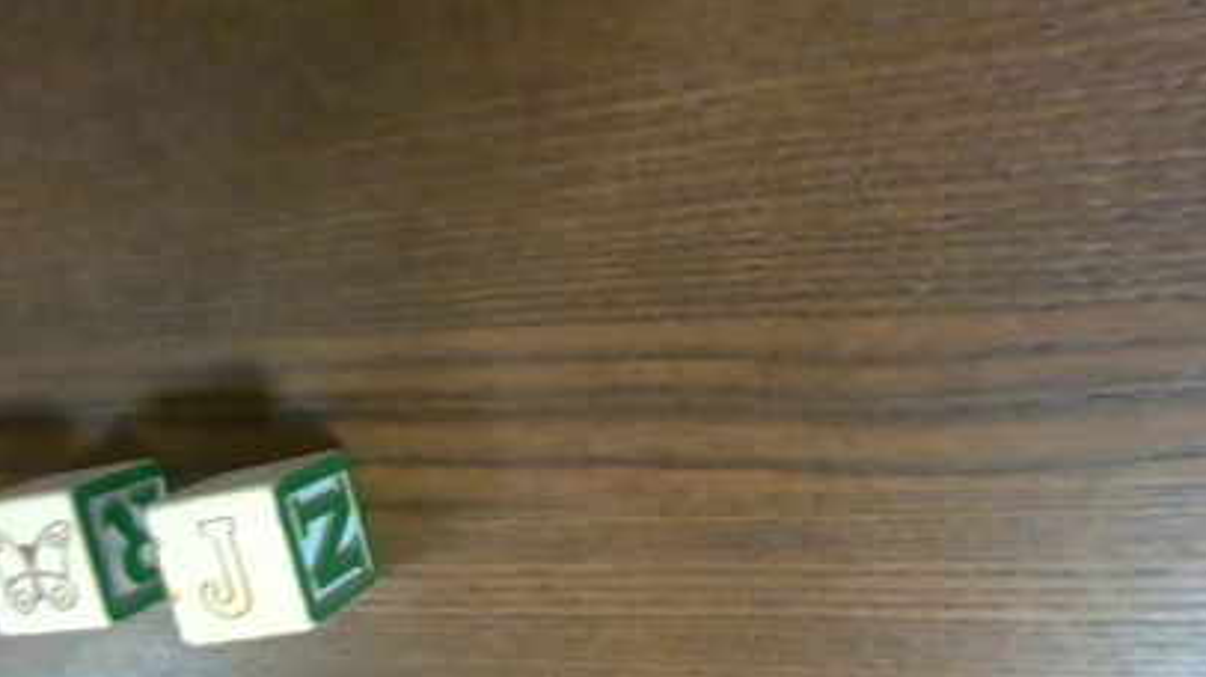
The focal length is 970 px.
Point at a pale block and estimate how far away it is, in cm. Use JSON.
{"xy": [262, 538], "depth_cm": 17.8}
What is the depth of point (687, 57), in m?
0.167
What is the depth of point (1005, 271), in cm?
16.1
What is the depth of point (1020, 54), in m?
0.153
